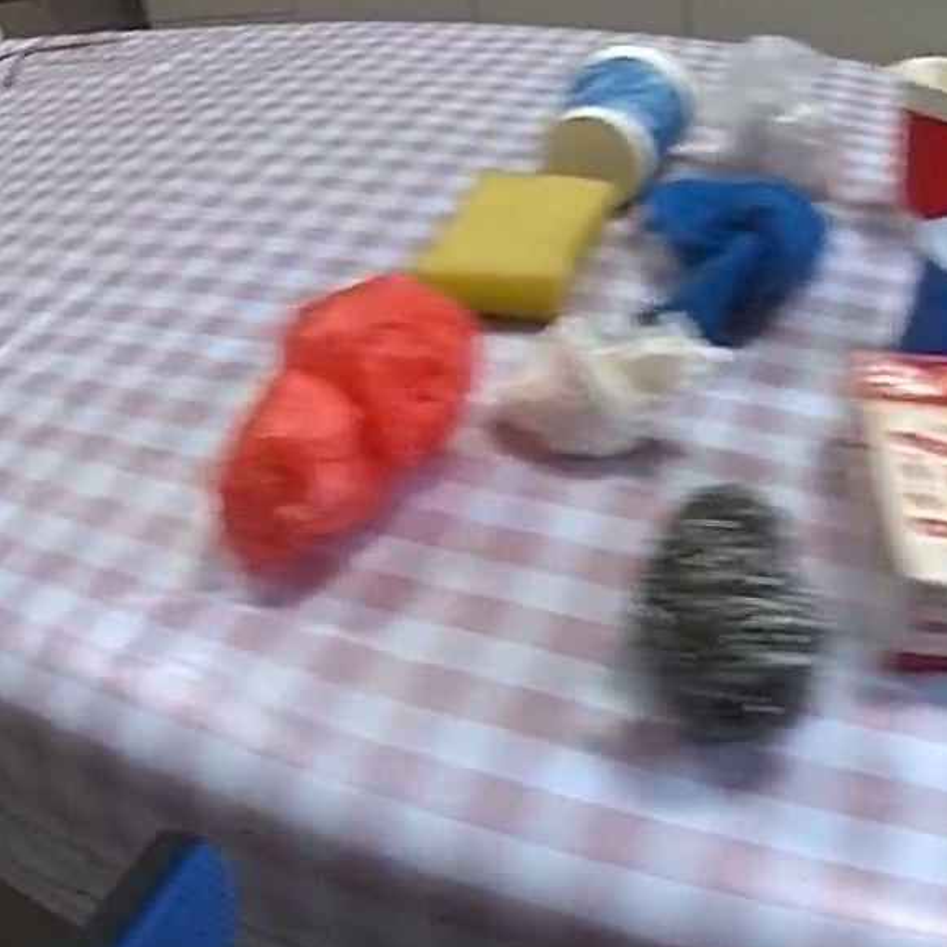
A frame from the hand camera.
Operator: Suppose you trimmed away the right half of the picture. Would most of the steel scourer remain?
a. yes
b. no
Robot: b
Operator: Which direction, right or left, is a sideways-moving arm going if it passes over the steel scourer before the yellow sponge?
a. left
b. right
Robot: a
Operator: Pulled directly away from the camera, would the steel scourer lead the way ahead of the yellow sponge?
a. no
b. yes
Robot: a
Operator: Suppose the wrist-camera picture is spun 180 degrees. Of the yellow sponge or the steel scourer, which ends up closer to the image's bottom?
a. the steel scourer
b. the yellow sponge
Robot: b
